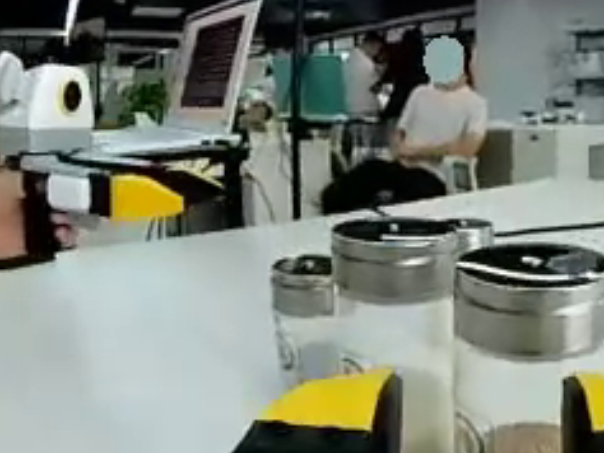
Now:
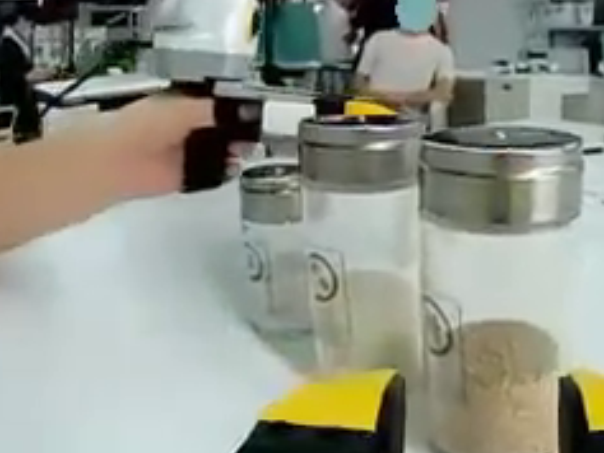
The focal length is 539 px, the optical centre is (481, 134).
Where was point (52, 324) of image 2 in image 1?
[82, 397]
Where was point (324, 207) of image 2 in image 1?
[356, 311]
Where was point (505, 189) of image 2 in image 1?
[539, 323]
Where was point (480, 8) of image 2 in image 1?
[507, 58]
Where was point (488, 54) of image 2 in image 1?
[515, 105]
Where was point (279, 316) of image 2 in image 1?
hidden
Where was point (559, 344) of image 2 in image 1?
out of view
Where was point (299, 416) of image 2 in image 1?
on the gripper
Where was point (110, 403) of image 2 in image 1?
out of view
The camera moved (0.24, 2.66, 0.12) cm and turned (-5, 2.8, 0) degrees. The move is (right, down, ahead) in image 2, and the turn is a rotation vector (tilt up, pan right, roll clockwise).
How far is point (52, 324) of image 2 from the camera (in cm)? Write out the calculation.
Same point in image 1: (82, 397)
Lens distortion: too large to triangulate
Depth ≈ 23.4 cm
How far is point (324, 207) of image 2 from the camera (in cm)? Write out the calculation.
Same point in image 1: (356, 311)
Lens distortion: too large to triangulate
Depth ≈ 21.0 cm
